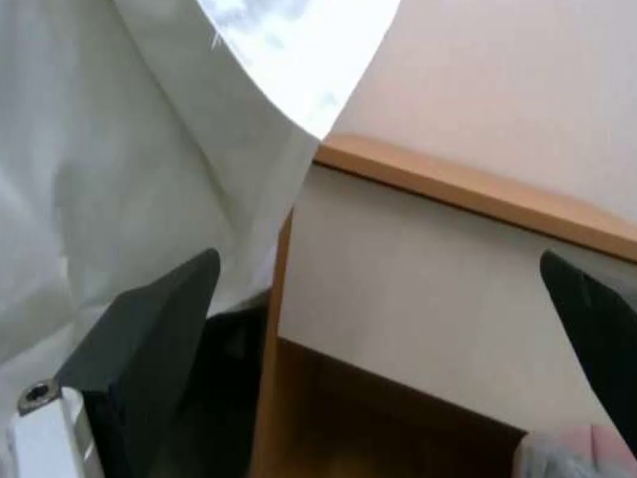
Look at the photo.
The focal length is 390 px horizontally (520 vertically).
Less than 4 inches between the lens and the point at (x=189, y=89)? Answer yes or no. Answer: no
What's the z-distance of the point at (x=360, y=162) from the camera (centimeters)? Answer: 36.2 centimeters
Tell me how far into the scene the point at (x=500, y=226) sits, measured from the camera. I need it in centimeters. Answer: 33.8 centimeters
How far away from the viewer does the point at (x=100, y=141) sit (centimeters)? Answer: 19.3 centimeters
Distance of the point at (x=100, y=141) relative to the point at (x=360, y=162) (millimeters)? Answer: 222 millimeters
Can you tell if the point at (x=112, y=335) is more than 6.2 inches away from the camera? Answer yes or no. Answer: no
